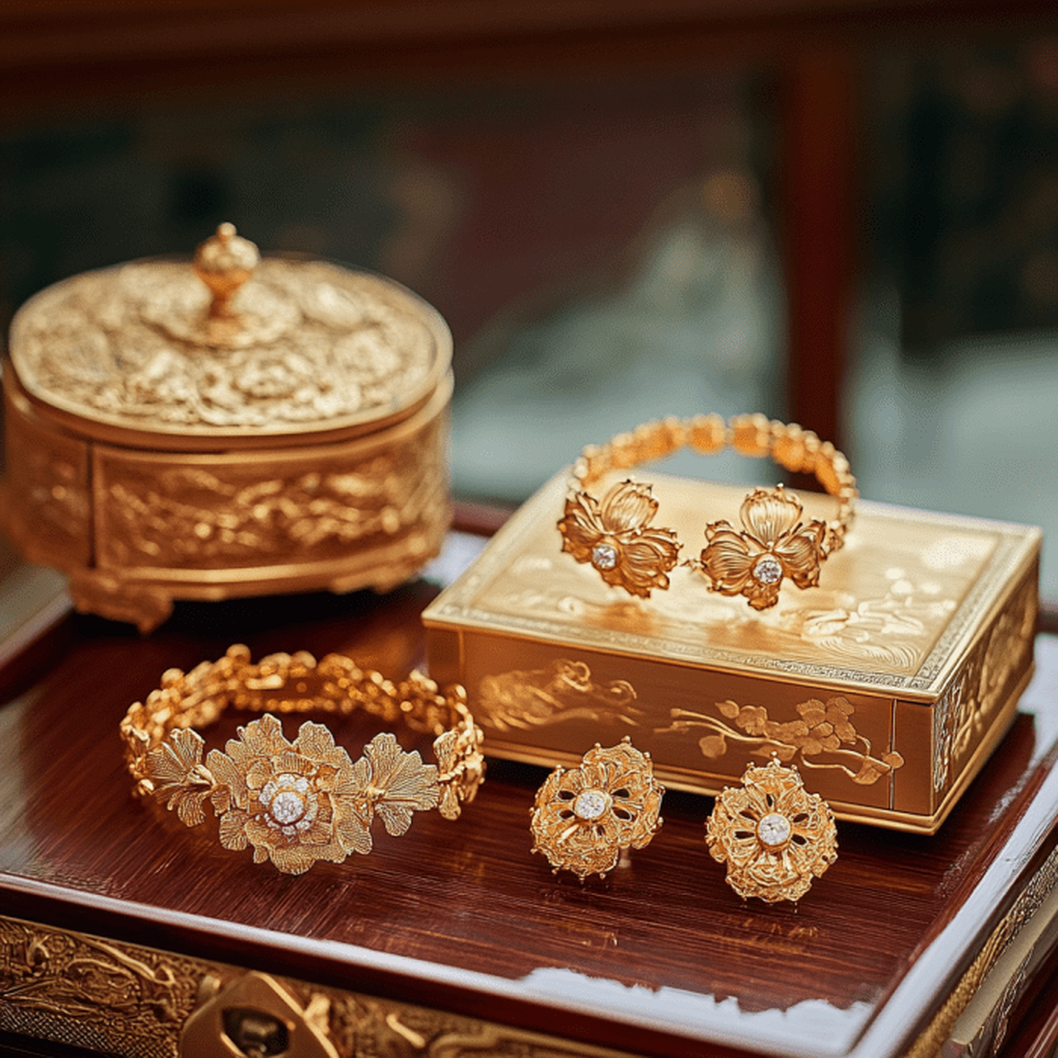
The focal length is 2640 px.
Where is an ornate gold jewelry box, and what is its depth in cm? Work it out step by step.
Location: (750, 671)
Endpoints: (428, 644), (1031, 667)
Apparent span = sqrt((1031 - 428)^2 + (667 - 644)^2) = 603 px
True span ≈ 12.1 cm
Depth = focal length * true span / apparent span = 2640 * 12.1 / 603 = 53.0 cm
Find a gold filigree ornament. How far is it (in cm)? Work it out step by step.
Location: (309, 767)
Endpoints: (124, 742), (484, 764)
Apparent span = sqrt((484 - 124)^2 + (764 - 742)^2) = 361 px
True span ≈ 7.0 cm
Depth = focal length * true span / apparent span = 2640 * 7.0 / 361 = 51.2 cm
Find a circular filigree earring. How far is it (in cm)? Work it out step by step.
Location: (771, 835)
Endpoints: (753, 765), (789, 900)
Apparent span = sqrt((789 - 753)^2 + (900 - 765)^2) = 140 px
True span ≈ 2.6 cm
Depth = focal length * true span / apparent span = 2640 * 2.6 / 140 = 49.0 cm
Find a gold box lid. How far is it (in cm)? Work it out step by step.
Location: (800, 638)
Endpoints: (446, 593), (1004, 602)
Apparent span = sqrt((1004 - 446)^2 + (602 - 593)^2) = 558 px
True span ≈ 11.4 cm
Depth = focal length * true span / apparent span = 2640 * 11.4 / 558 = 53.9 cm
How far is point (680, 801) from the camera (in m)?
0.539
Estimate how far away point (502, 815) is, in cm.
53.4
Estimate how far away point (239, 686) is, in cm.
57.7
